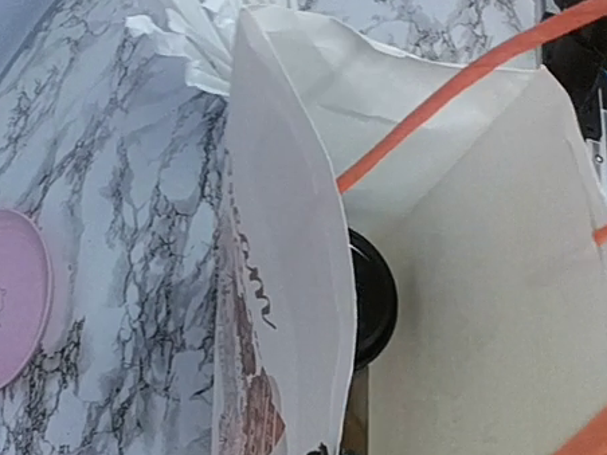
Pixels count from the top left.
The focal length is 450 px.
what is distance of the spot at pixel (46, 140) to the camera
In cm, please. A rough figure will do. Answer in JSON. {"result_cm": 48}
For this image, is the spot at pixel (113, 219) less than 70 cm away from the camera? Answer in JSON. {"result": true}
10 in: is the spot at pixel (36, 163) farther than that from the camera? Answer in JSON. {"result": true}
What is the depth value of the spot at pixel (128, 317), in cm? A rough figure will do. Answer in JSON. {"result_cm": 39}
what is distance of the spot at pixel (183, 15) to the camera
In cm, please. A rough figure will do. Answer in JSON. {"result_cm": 27}
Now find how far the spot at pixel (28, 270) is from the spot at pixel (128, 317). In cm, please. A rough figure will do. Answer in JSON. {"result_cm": 13}
